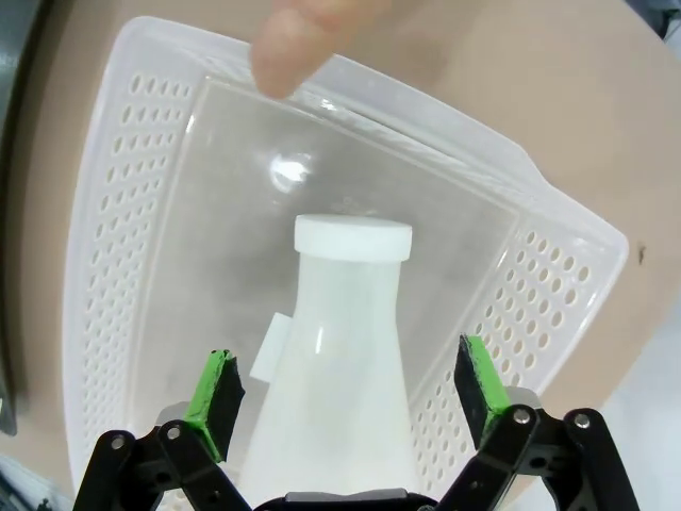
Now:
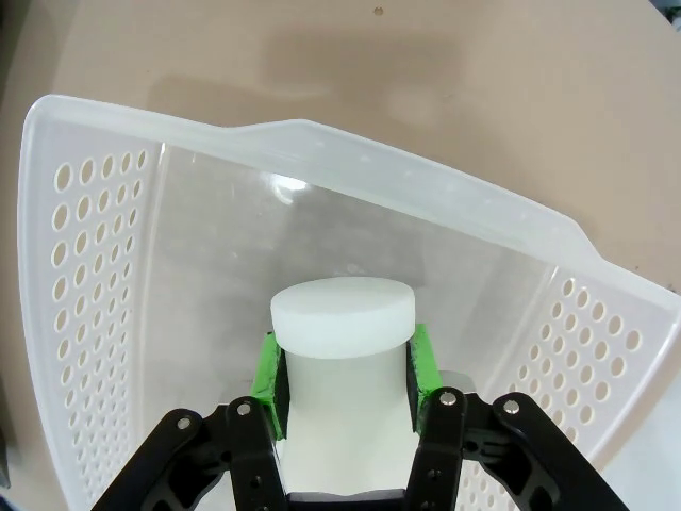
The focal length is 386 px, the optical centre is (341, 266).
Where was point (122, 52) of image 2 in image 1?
[176, 8]
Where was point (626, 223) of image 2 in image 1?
[587, 193]
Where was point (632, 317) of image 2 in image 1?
[583, 255]
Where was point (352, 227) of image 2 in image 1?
[351, 166]
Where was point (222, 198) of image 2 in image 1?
[247, 132]
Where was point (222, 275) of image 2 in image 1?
[238, 198]
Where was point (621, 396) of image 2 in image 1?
[574, 321]
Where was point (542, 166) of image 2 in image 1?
[512, 134]
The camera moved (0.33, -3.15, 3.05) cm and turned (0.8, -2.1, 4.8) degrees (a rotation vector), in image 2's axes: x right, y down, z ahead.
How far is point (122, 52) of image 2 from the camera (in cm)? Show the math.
Match in image 1: (176, 8)
Lens distortion: too large to triangulate
Depth ≈ 12.5 cm
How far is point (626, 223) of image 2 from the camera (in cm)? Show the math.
Match in image 1: (587, 193)
Lens distortion: too large to triangulate
Depth ≈ 16.1 cm
